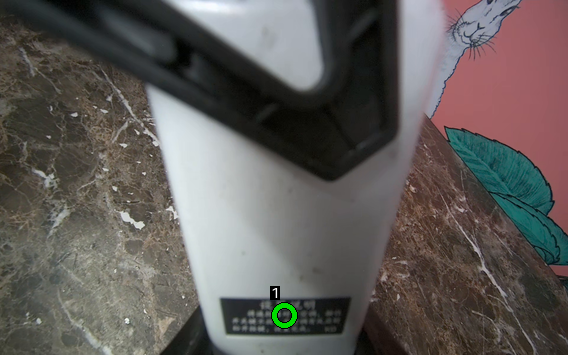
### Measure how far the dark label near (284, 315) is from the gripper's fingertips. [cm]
4.7 centimetres

